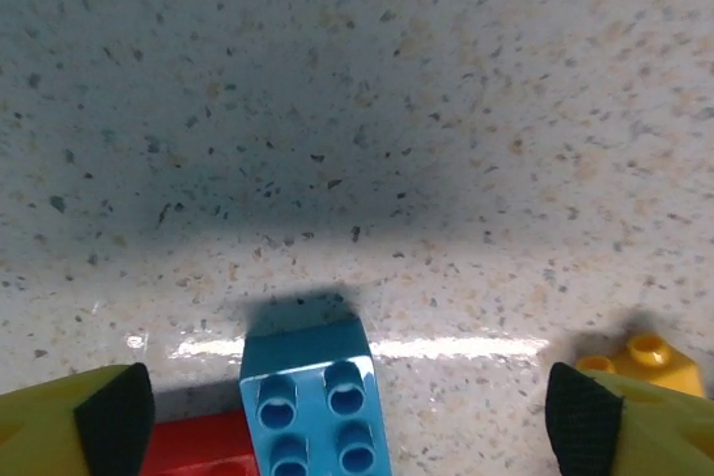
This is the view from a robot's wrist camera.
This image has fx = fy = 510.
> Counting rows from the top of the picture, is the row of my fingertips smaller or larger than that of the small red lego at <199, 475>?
smaller
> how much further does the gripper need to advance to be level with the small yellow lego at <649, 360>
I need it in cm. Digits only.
3.7
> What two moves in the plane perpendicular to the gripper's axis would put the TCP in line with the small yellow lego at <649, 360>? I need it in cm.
right by 8.1 and down by 2.7
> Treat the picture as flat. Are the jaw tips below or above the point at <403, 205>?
below
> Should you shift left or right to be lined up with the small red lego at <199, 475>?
left
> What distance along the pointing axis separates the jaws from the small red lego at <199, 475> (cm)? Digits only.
1.0
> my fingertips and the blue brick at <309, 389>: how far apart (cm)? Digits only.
2.9
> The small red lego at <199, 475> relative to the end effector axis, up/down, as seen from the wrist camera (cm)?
down by 3.9
